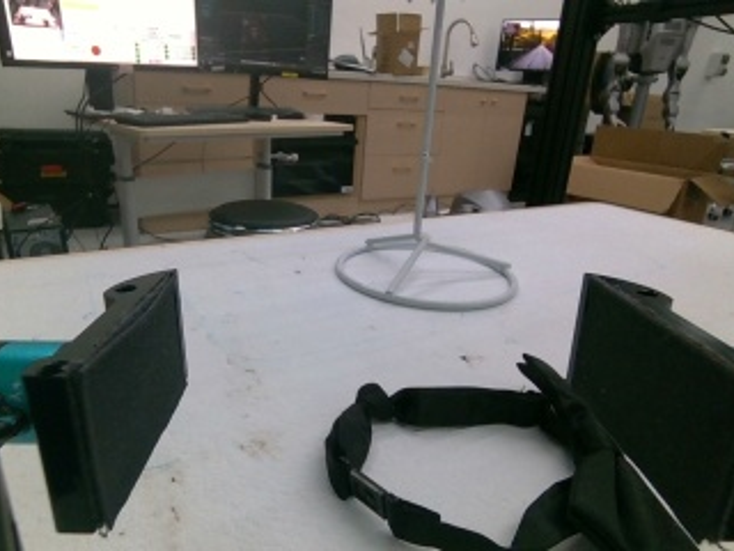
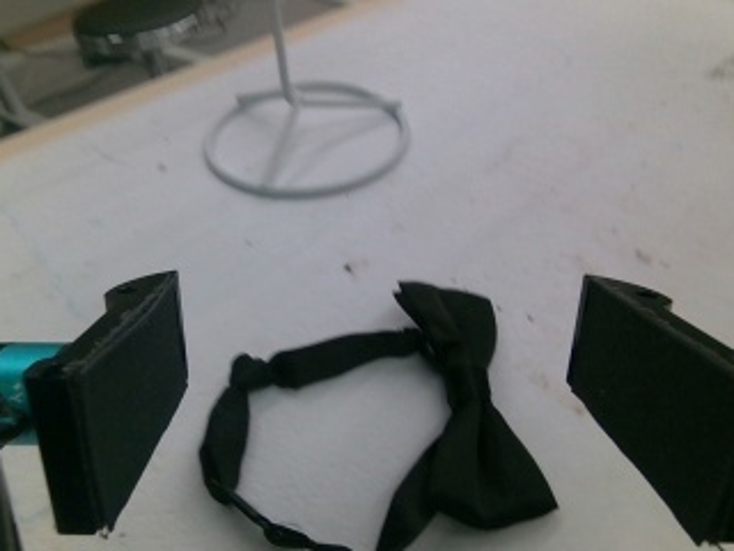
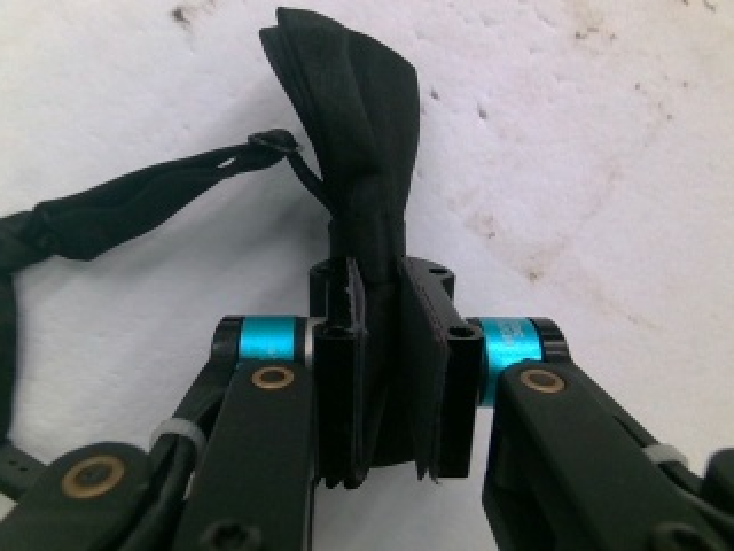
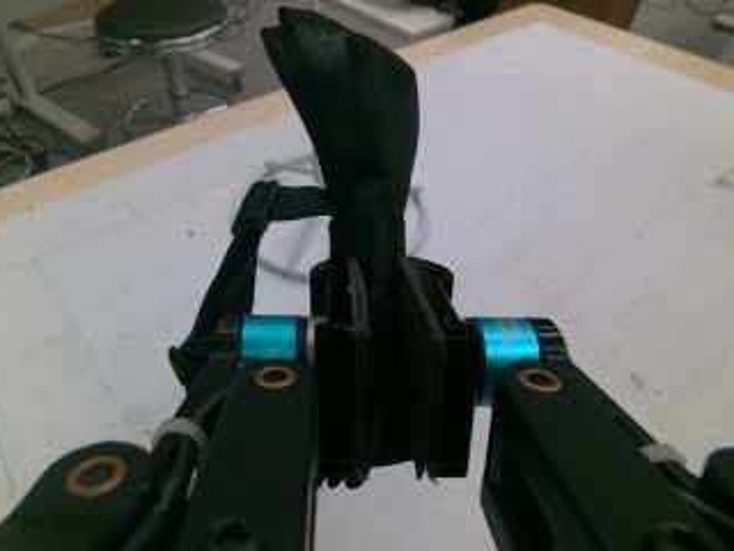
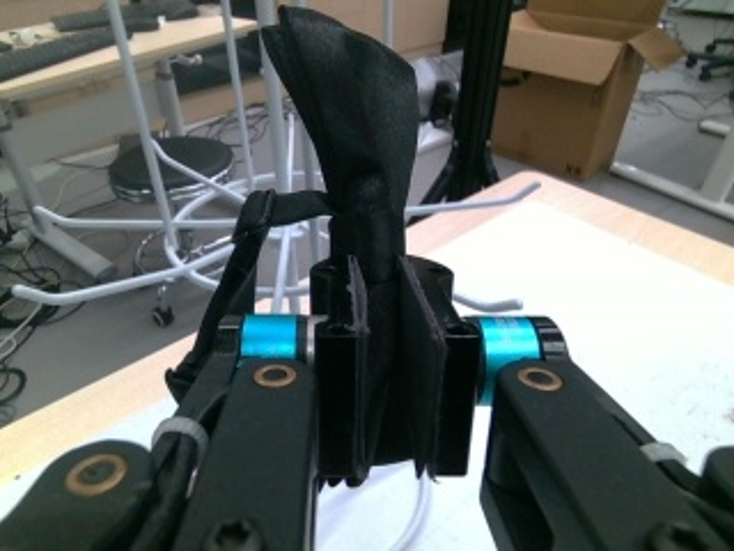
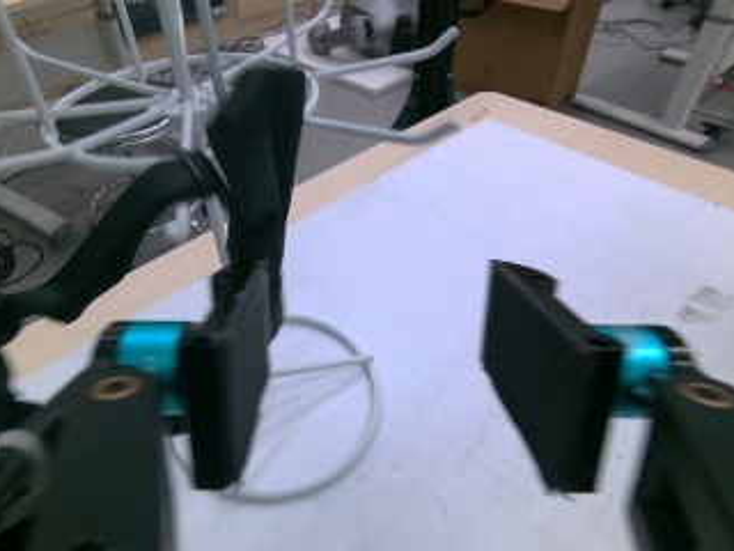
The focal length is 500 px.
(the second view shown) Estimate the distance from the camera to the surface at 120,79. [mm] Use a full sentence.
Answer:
In camera coordinates, the surface at 120,79 has a depth of 1845 millimeters.
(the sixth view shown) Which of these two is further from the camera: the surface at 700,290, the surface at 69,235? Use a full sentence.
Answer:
Of the two, the surface at 700,290 and the surface at 69,235, the farther is the surface at 69,235.
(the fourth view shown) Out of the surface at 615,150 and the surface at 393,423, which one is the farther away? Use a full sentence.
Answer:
Of the surface at 615,150 and the surface at 393,423, the more remote from the camera is the surface at 615,150.
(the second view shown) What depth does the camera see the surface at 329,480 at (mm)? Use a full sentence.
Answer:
The surface at 329,480 appears at a camera distance of 182 millimeters.
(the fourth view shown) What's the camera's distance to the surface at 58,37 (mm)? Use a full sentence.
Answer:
As far as I can tell, the surface at 58,37 is 2015 millimeters from the camera.
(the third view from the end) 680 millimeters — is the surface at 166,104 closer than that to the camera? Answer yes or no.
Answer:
No.
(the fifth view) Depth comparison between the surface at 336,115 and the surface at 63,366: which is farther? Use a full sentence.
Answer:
Of the surface at 336,115 and the surface at 63,366, the more distant from the viewpoint is the surface at 63,366.
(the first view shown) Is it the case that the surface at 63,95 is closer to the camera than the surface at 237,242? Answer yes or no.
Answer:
No.
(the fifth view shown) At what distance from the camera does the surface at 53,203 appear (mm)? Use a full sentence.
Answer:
The surface at 53,203 lies at roughly 1898 millimeters from the camera.
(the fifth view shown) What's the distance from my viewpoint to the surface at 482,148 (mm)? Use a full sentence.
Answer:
As far as I can tell, the surface at 482,148 is 1491 millimeters from the camera.
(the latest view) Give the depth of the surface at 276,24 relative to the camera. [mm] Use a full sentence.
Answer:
The surface at 276,24 lies at roughly 2657 millimeters from the camera.
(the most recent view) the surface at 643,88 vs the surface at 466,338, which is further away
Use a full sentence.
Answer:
Between the surface at 643,88 and the surface at 466,338, the greater distance from the camera belongs to the surface at 643,88.
